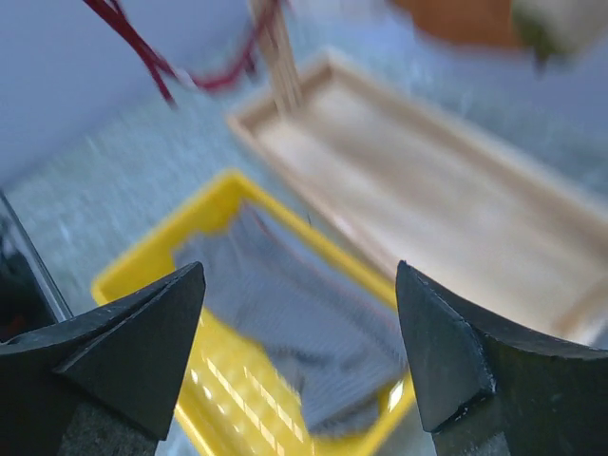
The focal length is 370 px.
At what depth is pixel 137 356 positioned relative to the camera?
3.66 inches

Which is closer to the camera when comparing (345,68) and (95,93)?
(345,68)

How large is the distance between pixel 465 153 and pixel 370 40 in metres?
0.318

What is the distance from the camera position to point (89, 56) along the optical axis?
0.693m

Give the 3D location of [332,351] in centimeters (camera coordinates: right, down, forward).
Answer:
(2.2, 12.9, 38.2)

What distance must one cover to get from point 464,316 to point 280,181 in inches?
19.15

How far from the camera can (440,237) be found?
0.466 m

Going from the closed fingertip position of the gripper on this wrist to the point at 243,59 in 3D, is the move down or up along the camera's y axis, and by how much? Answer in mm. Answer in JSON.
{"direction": "up", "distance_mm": 221}

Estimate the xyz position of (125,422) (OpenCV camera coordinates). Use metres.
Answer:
(-0.044, 0.046, 0.088)

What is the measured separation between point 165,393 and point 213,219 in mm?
449

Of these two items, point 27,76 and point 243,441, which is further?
point 27,76

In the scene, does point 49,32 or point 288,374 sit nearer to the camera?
point 288,374

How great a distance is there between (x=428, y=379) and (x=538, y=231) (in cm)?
41.9

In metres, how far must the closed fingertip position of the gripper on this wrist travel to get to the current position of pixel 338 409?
0.265

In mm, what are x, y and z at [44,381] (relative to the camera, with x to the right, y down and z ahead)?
(-45, 26, 62)

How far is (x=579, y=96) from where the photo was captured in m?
0.527

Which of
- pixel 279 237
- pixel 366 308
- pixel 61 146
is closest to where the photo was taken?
pixel 366 308

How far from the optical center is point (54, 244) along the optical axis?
58.0 cm

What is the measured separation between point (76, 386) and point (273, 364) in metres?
0.371

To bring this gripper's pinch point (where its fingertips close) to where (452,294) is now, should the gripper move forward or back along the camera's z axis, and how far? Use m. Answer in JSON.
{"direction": "back", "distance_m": 0.040}

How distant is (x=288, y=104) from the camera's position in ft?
2.091

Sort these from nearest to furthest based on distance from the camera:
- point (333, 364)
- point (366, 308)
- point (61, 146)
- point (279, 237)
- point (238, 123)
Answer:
point (333, 364) → point (366, 308) → point (279, 237) → point (238, 123) → point (61, 146)

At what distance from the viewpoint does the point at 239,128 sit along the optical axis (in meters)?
0.593

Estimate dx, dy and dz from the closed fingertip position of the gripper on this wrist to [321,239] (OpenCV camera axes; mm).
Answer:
(17, -2, 298)

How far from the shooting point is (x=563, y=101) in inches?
21.45

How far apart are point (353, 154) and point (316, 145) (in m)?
0.062

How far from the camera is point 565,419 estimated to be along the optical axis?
0.053 m
